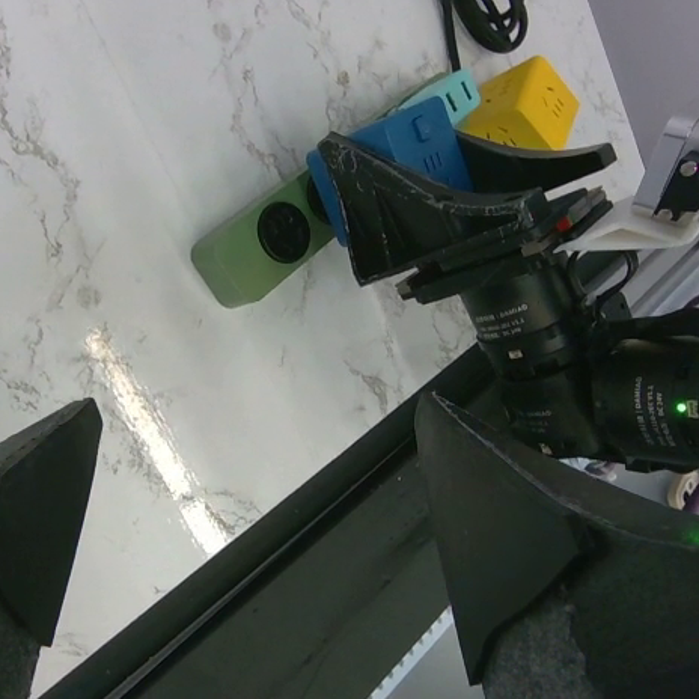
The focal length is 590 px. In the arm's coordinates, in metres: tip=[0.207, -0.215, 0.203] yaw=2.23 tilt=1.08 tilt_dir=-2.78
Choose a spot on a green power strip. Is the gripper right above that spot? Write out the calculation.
Green power strip: pixel (253, 255)
Where the gripper would land: (85, 414)
Offset right in the picture ≈ 0.085 m
Offset up in the picture ≈ 0.090 m
Picture right, in the arm's axes = (cos(yaw), sin(yaw)) = (cos(2.23), sin(2.23)) = (-0.612, 0.790)
Picture up, in the arm's axes = (-sin(yaw), cos(yaw)) = (-0.790, -0.612)
Move = offset right × picture right + offset up × picture up = 0.085 × (-0.612, 0.790) + 0.090 × (-0.790, -0.612) = (-0.123, 0.012) m
New position = tip + move = (0.207, -0.215) + (-0.123, 0.012) = (0.084, -0.203) m
Length of the move = √((-0.123)² + 0.012²) = 0.124 m
Lined up (within 0.02 m)? 0.124 ≥ 0.02, so no
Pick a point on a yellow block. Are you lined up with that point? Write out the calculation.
Yellow block: pixel (532, 106)
Where the gripper would land: (85, 414)
Offset right in the picture ≈ 0.305 m
Offset up in the picture ≈ 0.225 m
Picture right, in the arm's axes = (cos(yaw), sin(yaw)) = (cos(2.23), sin(2.23)) = (-0.612, 0.790)
Picture up, in the arm's axes = (-sin(yaw), cos(yaw)) = (-0.790, -0.612)
Move = offset right × picture right + offset up × picture up = 0.305 × (-0.612, 0.790) + 0.225 × (-0.790, -0.612) = (-0.364, 0.103) m
New position = tip + move = (0.207, -0.215) + (-0.364, 0.103) = (-0.157, -0.112) m
Length of the move = √((-0.364)² + 0.103²) = 0.378 m
Lined up (within 0.02 m)? 0.378 ≥ 0.02, so no
